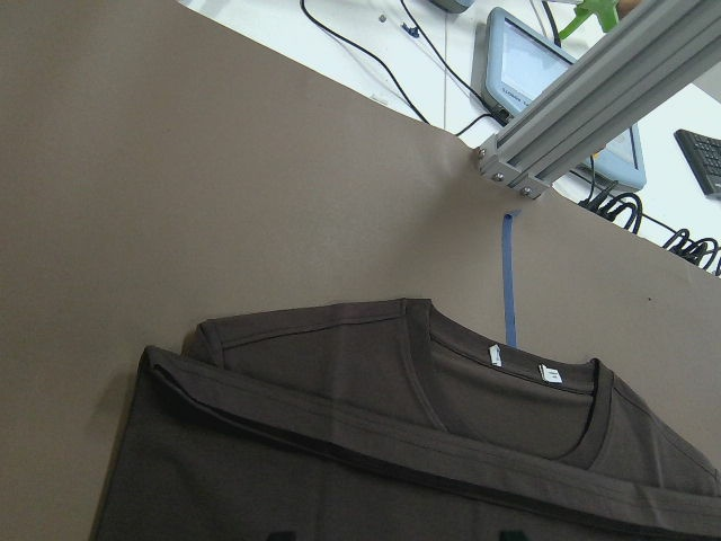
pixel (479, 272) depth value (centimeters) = 41.6
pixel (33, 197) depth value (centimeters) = 27.5
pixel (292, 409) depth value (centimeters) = 28.7
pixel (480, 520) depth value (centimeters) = 32.2
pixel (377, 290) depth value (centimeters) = 36.0
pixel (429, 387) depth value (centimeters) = 34.6
